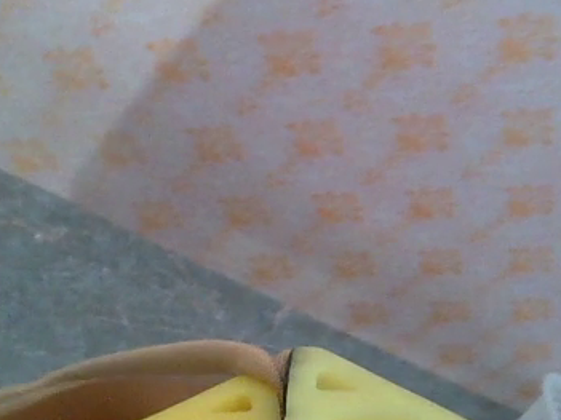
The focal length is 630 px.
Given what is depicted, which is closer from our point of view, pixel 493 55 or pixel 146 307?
pixel 493 55

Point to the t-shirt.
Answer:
[61, 411]

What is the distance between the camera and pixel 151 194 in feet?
2.110

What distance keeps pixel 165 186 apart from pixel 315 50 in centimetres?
22.0

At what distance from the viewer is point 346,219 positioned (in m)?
0.653

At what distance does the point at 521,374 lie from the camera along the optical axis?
0.853 m

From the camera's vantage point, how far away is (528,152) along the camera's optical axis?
0.570 m

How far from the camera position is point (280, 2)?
1.560 feet

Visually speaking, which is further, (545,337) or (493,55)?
(545,337)

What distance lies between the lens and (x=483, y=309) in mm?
750

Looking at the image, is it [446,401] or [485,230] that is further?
[446,401]

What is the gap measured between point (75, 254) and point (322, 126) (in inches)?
10.87

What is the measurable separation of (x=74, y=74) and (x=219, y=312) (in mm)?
298

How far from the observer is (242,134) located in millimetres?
578

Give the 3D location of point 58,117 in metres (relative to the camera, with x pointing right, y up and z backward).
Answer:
(-0.207, 0.086, -0.577)

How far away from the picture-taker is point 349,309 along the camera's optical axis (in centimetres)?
76.7

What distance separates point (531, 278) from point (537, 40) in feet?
1.022

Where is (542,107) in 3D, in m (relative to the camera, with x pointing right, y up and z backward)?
(0.224, 0.088, -0.532)
